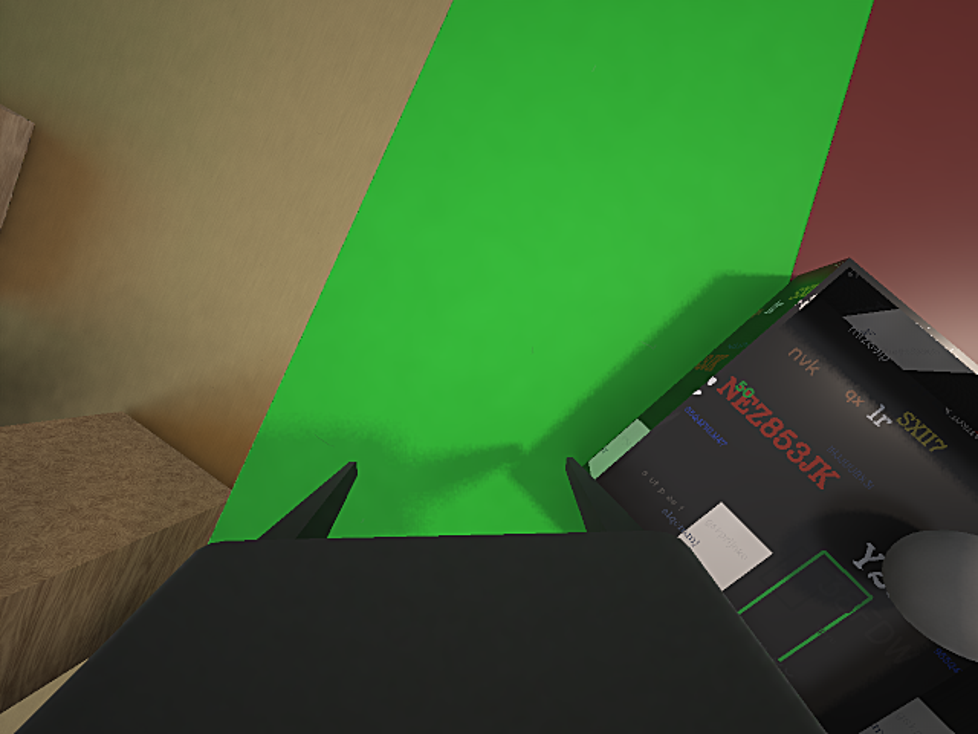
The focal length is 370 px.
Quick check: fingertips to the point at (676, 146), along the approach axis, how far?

About 4.5 cm

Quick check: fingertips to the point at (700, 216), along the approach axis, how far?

About 3.4 cm

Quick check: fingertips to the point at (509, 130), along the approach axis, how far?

About 6.6 cm

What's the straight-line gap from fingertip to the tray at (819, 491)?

About 15.8 cm

